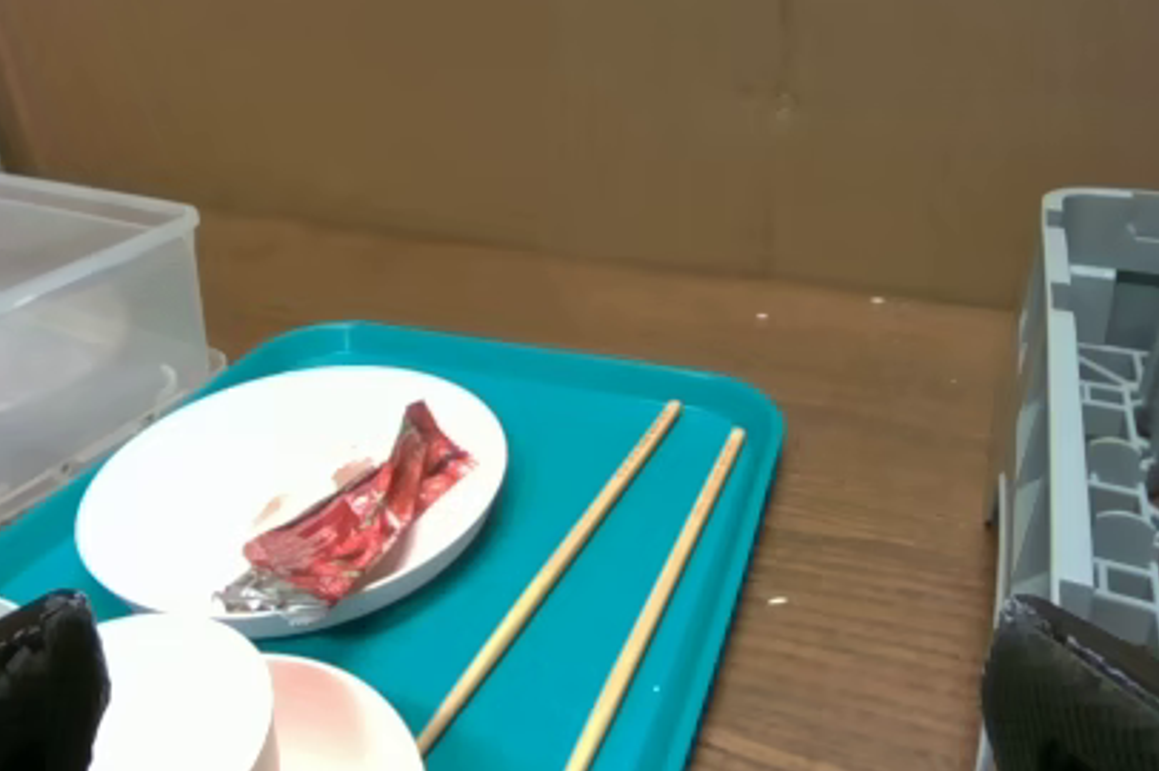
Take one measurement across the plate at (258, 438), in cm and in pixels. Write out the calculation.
Physical size ≈ 18.1 cm
Opposite edges: (84, 560), (502, 445)
Apparent size = √((502 - 84)² + (560 - 445)²) = 434 px
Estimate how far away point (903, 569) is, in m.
0.37
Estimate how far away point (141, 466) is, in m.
0.44
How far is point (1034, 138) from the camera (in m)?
0.52
